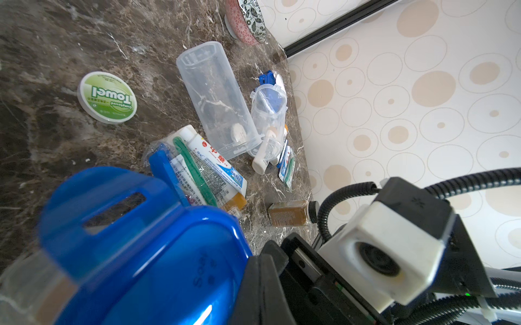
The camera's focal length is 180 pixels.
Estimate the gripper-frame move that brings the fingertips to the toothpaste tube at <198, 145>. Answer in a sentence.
I can touch the toothpaste tube at <198, 145> with my fingertips by moving 67 mm to the left, 12 mm up and 128 mm forward.
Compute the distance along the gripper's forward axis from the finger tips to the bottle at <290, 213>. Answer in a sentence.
Measured along the approach axis, the fingertips are short of the bottle at <290, 213> by 235 mm.
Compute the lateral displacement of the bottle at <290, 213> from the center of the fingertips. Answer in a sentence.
The lateral move that lines the hand up with the bottle at <290, 213> is 69 mm to the right.
